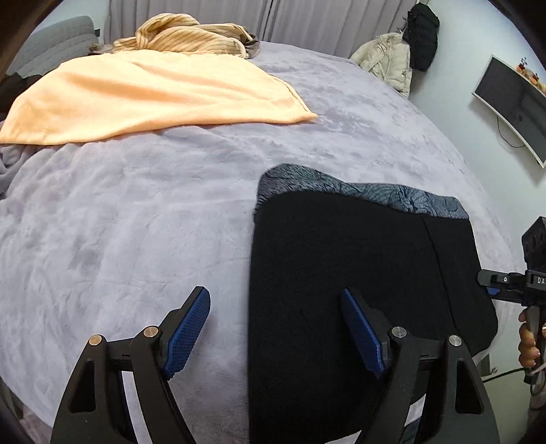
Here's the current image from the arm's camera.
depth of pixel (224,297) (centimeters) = 16.5
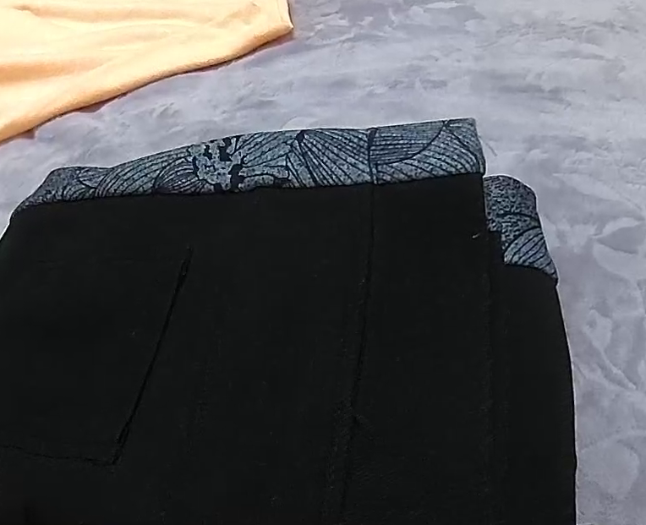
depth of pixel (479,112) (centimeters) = 31.1
